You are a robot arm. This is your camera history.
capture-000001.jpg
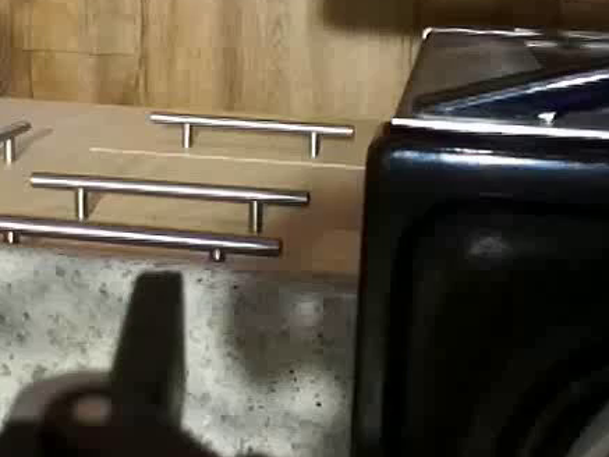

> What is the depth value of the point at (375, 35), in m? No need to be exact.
1.3 meters.
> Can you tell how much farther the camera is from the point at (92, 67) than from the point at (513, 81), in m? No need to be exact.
0.9 meters.
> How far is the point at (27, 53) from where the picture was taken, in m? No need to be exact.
1.4 meters.
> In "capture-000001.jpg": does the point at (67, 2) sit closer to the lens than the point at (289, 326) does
Nope.
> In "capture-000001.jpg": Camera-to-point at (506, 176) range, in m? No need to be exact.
0.4 meters.
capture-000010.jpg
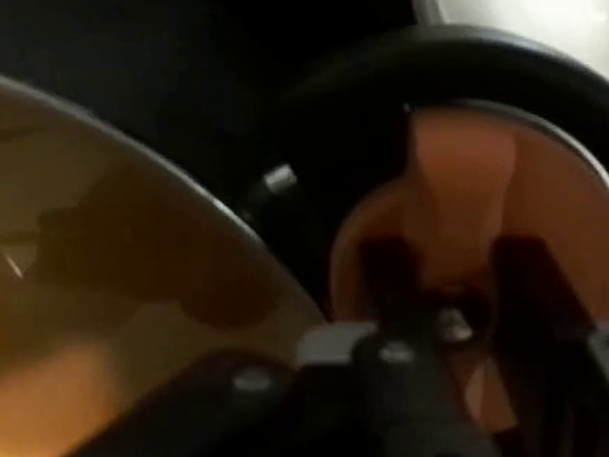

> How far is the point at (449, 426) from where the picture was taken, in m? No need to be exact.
0.1 meters.
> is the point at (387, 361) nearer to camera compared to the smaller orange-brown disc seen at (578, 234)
Yep.
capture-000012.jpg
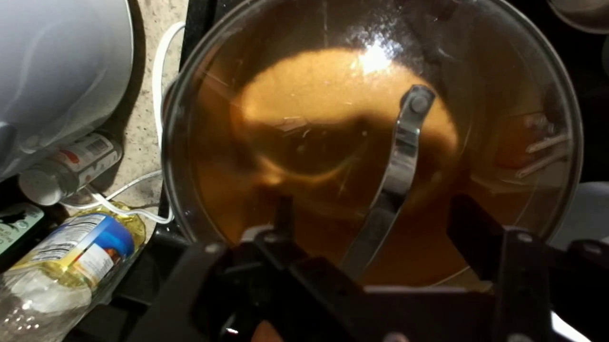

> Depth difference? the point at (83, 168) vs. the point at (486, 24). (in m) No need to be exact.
0.2 meters.
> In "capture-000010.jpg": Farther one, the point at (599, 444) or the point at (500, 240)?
The point at (500, 240).
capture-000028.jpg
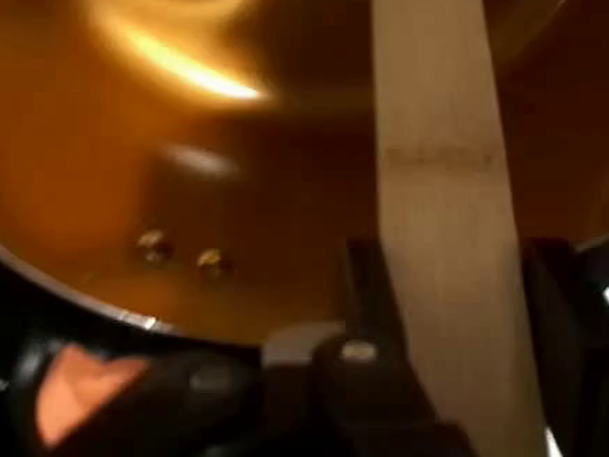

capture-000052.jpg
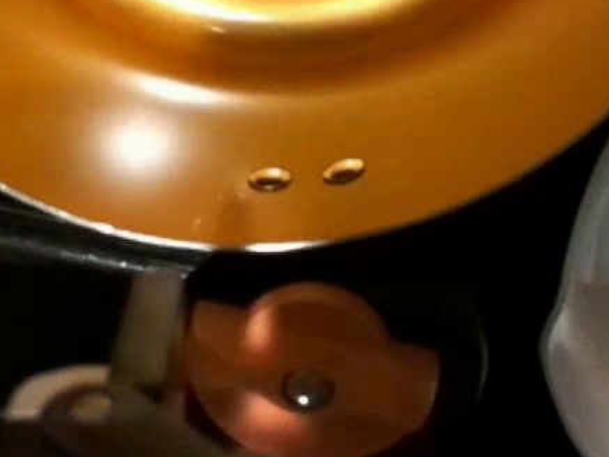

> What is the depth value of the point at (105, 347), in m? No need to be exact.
0.4 meters.
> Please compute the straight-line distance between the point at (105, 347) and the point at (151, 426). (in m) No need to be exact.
0.3 meters.
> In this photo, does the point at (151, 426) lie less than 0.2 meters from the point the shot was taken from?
Yep.
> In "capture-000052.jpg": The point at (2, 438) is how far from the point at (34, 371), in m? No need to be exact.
0.3 meters.
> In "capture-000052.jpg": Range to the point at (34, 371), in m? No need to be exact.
0.4 meters.
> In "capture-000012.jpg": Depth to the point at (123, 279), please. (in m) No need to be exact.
0.4 meters.
